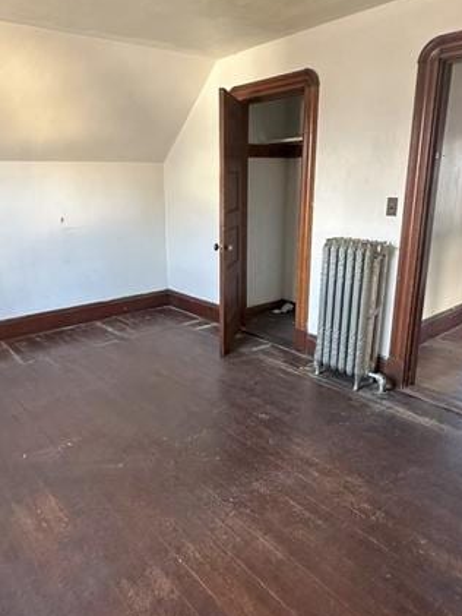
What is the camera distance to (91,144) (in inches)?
158

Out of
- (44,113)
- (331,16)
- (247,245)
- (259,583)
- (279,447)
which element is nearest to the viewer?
(259,583)

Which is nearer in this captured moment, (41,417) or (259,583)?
(259,583)

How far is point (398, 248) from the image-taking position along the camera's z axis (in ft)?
9.79

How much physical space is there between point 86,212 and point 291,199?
2063 mm

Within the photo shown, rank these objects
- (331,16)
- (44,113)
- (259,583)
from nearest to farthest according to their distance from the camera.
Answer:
1. (259,583)
2. (331,16)
3. (44,113)

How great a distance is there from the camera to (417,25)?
265 centimetres

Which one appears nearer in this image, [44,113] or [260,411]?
[260,411]

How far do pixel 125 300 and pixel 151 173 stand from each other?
4.39 ft

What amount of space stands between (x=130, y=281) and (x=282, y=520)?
3.29m

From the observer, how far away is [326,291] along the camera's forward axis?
3.19 metres

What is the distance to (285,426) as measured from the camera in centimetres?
264

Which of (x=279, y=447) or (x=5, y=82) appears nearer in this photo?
(x=279, y=447)

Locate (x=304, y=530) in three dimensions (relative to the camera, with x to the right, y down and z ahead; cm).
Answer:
(29, 89, 187)

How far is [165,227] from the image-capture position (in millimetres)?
4864

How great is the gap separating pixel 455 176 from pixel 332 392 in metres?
2.14

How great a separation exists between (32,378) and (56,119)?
2077 mm

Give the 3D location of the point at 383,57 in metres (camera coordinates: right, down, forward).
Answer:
(0.91, -1.51, 2.82)

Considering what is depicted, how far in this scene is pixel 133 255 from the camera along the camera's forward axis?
4.68 metres

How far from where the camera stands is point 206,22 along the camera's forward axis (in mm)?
2923

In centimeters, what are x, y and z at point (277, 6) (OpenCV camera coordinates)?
(26, -177, 270)

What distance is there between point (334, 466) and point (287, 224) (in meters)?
2.97

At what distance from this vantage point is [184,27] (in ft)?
9.83
